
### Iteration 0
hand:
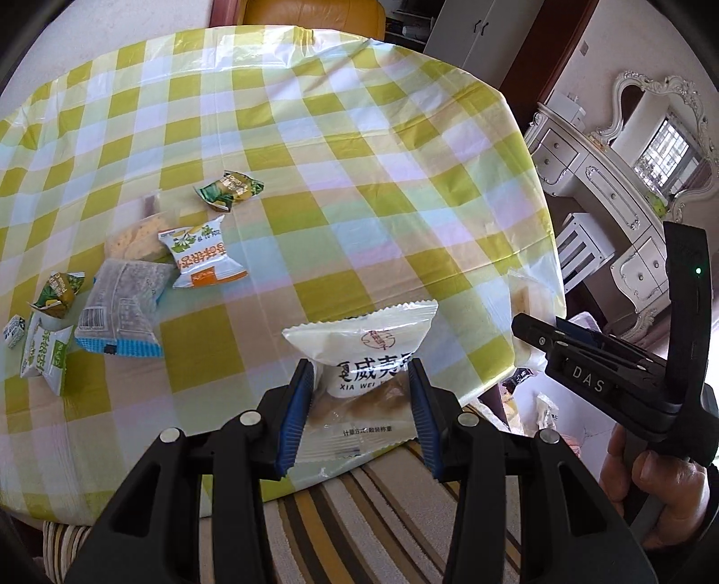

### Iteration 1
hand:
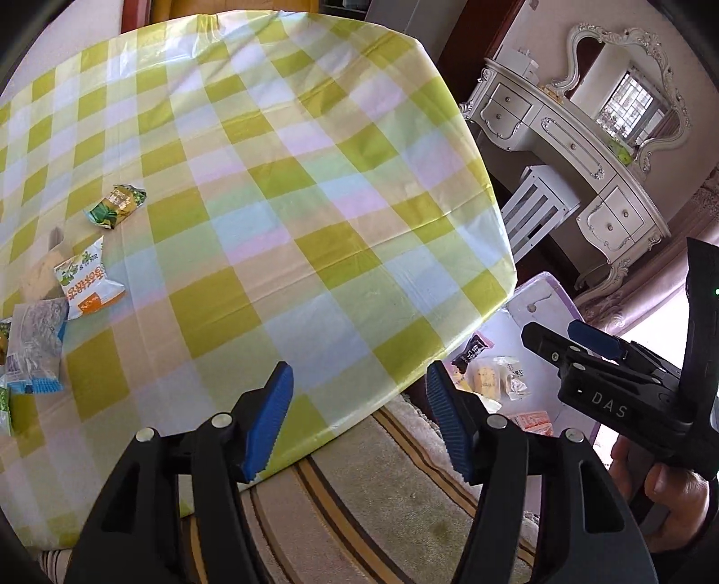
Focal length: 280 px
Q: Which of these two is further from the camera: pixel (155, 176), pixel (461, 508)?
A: The farther one is pixel (155, 176).
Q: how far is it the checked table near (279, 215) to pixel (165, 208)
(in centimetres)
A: It comes to 11.6 cm.
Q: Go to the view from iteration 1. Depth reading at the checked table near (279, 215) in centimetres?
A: Estimated at 23.3 cm.
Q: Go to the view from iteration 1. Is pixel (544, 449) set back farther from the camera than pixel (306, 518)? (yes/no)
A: No
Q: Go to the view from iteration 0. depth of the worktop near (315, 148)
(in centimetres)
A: Approximately 32.7 cm.
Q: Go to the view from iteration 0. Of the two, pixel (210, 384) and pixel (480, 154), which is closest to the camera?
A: Pixel (210, 384) is the nearer one.
